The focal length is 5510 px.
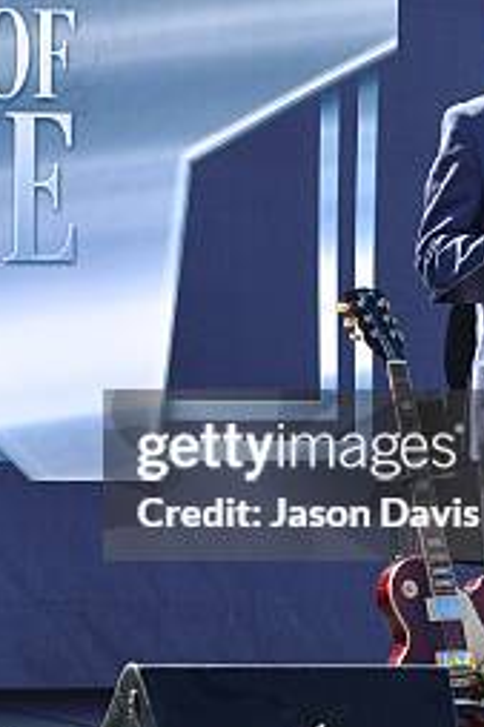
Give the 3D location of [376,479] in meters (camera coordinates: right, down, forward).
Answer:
(0.30, 0.26, 12.45)

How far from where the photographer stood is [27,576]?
41.0ft

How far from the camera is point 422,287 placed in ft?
41.2

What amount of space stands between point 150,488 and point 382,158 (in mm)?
922

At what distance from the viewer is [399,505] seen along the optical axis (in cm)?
1235

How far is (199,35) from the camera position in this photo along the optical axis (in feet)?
41.3

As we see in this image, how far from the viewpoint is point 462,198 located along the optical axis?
9793mm

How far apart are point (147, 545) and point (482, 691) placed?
3659mm

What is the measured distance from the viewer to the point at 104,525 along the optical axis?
12521mm

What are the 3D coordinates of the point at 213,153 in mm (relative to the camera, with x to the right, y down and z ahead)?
(-65, -480, 12569)

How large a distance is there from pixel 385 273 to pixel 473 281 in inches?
134

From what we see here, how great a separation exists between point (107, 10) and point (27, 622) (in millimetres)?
1397

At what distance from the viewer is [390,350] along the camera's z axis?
10.8 m

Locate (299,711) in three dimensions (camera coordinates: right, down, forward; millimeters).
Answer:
(80, 489, 7770)

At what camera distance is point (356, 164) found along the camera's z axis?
1264cm

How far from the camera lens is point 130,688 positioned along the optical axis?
7.74 meters

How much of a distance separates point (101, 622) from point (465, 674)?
3.53 metres

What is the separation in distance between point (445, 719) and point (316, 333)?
473 cm
